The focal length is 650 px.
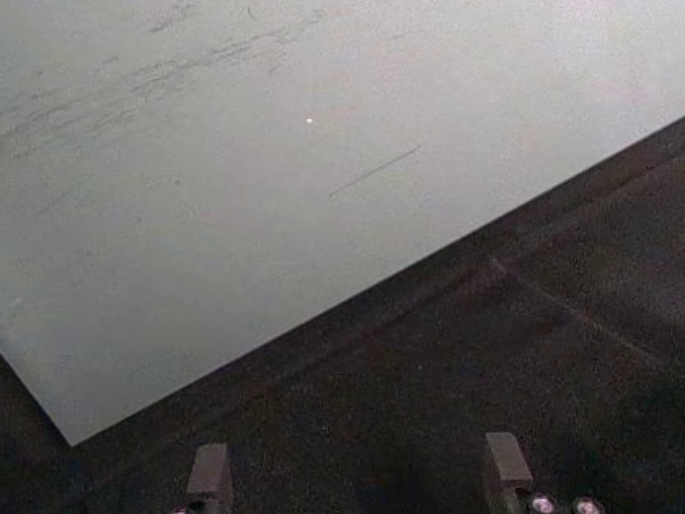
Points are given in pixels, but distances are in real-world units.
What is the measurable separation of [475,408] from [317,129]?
45.3 cm

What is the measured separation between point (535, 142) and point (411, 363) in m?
0.548

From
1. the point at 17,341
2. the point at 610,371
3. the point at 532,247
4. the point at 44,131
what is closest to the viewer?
the point at 610,371

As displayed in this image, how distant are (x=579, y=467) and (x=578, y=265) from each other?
13.8 cm

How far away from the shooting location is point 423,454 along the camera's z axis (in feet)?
1.074

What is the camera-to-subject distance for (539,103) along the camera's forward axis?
817 millimetres

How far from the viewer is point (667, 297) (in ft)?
1.186

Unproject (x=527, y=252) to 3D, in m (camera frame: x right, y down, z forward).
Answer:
(0.120, -0.004, 0.422)

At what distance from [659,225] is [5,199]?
0.589 metres

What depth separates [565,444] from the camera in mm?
312

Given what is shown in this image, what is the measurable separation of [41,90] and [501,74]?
0.523 m

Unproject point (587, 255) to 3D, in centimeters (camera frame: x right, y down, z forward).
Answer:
(15.3, -0.1, 40.3)

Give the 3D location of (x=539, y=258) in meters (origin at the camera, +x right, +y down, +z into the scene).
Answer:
(0.125, 0.001, 0.413)

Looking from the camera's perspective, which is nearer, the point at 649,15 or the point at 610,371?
the point at 610,371

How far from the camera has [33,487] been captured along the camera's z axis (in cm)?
41.0

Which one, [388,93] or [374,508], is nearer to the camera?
[374,508]

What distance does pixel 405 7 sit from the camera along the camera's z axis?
2.308ft

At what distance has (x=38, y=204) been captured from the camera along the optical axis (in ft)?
2.133

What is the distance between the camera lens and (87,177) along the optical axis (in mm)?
656

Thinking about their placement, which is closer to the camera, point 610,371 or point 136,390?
point 610,371

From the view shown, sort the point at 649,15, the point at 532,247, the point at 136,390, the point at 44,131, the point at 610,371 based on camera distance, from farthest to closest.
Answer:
the point at 649,15 → the point at 136,390 → the point at 44,131 → the point at 532,247 → the point at 610,371

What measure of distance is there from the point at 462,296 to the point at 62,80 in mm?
450

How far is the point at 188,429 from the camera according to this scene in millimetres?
399
